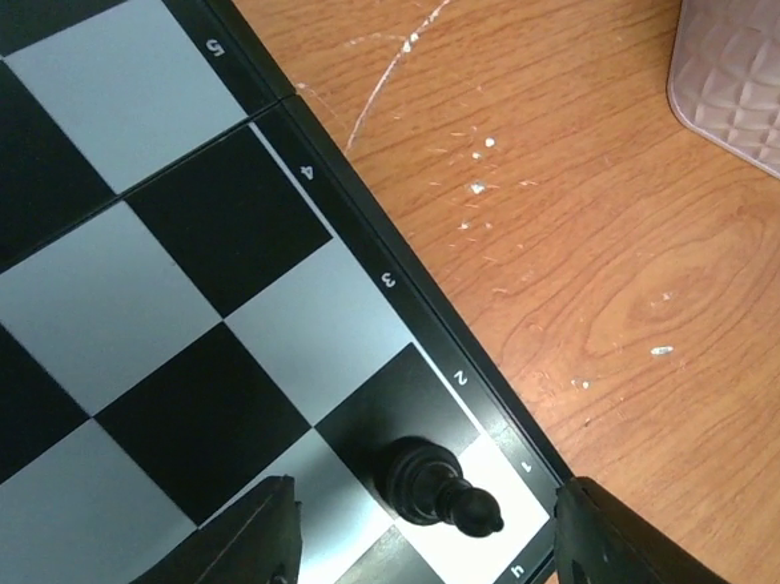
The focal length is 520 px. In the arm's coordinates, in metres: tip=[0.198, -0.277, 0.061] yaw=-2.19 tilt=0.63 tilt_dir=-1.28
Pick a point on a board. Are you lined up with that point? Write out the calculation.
Board: pixel (222, 322)
Spot straight below the gripper: (373, 472)
Offset right in the image ~ -0.035 m
Offset up in the image ~ 0.035 m
Image right, in the arm's axes = (cos(yaw), sin(yaw)) = (cos(-2.19), sin(-2.19)) = (-0.580, -0.814)
Image up, in the arm's axes = (-sin(yaw), cos(yaw)) = (0.814, -0.580)
Move = offset right * image right + offset up * image up = -0.035 * (-0.580, -0.814) + 0.035 * (0.814, -0.580) = (0.049, 0.008) m
New position = tip + move = (0.198, -0.277) + (0.049, 0.008) = (0.247, -0.269) m
Distance to move = sqrt(0.049**2 + 0.008**2) = 0.050 m
Lined up (within 0.02 m)? 0.050 >= 0.02, so no
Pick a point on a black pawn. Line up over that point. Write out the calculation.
Black pawn: pixel (421, 482)
Spot straight below the gripper: (373, 472)
Offset right in the image ~ 0.008 m
Offset up in the image ~ -0.001 m
Image right, in the arm's axes = (cos(yaw), sin(yaw)) = (cos(-2.19), sin(-2.19)) = (-0.580, -0.814)
Image up, in the arm's axes = (-sin(yaw), cos(yaw)) = (0.814, -0.580)
Move = offset right * image right + offset up * image up = 0.008 * (-0.580, -0.814) + (-0.001) * (0.814, -0.580) = (-0.005, -0.006) m
New position = tip + move = (0.198, -0.277) + (-0.005, -0.006) = (0.193, -0.283) m
Distance to move = sqrt((-0.005)**2 + (-0.006)**2) = 0.008 m
Lined up to begin with (within 0.02 m)? 0.008 < 0.02, so yes
